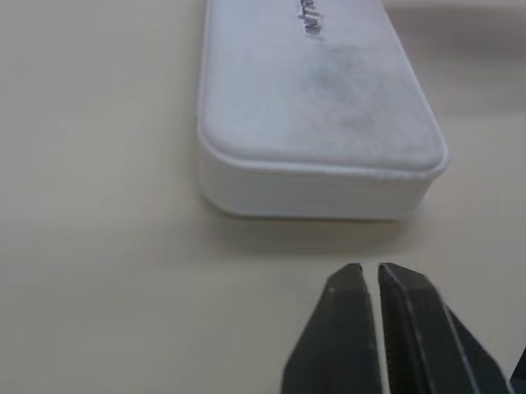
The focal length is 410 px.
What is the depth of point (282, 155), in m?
0.117
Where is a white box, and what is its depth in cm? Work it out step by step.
Position in the image: (315, 112)
Opposite edges: (197, 107), (429, 107)
Apparent size = 429 - 197 = 232 px
Actual size ≈ 7.7 cm
Distance from the camera = focal length * actual size / apparent size = 410 * 7.7 / 232 = 13.6 cm
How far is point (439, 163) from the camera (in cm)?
12.9
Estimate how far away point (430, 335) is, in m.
0.067
